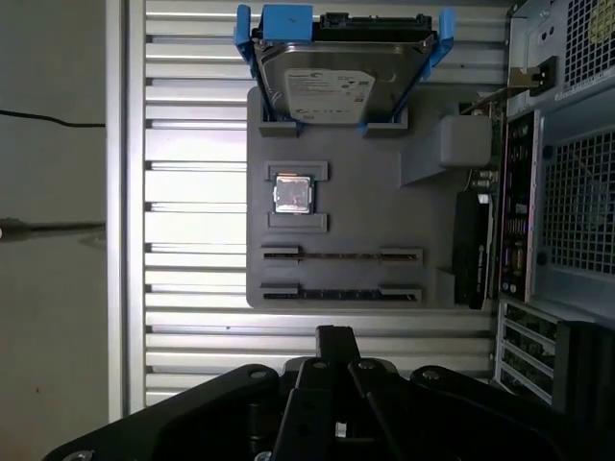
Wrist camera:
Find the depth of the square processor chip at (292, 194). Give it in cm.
34.1 centimeters
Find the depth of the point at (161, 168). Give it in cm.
36.1 centimeters
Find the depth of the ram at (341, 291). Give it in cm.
35.5 centimeters
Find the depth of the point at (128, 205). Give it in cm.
36.3 centimeters
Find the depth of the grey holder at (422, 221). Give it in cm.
35.3 centimeters
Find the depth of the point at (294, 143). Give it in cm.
35.0 centimeters
